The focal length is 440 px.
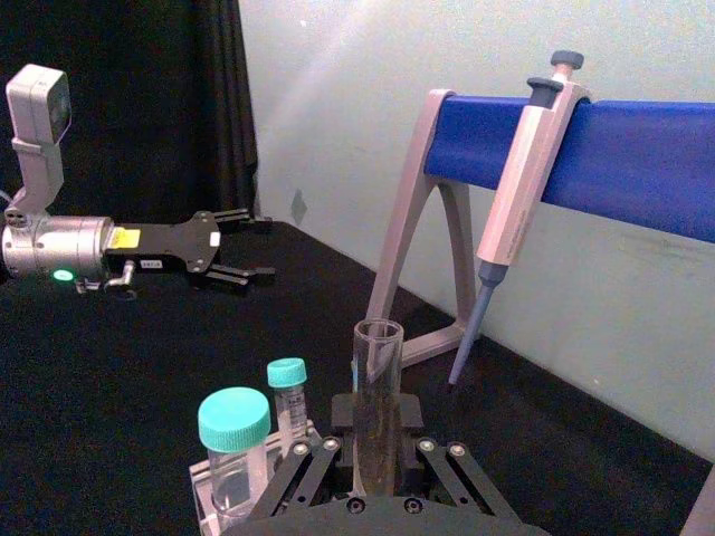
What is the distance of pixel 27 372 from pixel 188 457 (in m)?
0.233

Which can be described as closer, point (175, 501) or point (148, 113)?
point (175, 501)

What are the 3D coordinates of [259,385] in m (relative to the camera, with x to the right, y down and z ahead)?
(-0.093, 0.115, 0.431)

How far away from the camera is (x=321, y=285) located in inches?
25.64

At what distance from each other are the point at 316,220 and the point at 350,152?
0.597ft

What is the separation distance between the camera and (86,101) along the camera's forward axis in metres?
0.854

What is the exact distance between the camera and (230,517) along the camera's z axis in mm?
226

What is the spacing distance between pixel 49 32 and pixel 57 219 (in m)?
0.640

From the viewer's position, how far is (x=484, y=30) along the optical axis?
44.9 centimetres

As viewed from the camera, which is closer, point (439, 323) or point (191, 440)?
point (191, 440)

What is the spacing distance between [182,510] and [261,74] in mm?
833

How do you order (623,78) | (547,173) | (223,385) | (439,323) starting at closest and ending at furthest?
(547,173), (623,78), (223,385), (439,323)

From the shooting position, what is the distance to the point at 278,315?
0.566 meters

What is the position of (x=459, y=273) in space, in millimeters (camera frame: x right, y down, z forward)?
(114, 5, 481)

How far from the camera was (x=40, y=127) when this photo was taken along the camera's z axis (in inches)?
11.74

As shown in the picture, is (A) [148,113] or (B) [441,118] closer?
(B) [441,118]

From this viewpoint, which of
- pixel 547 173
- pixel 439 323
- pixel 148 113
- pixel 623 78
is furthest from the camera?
pixel 148 113

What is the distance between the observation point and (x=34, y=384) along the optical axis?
16.87 inches

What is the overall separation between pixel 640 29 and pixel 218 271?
1.288ft

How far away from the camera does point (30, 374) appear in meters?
0.442

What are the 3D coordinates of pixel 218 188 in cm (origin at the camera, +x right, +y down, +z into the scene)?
(-31.5, -18.5, 101.3)

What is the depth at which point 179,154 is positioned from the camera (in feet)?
3.184

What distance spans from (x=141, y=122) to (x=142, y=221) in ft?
0.697
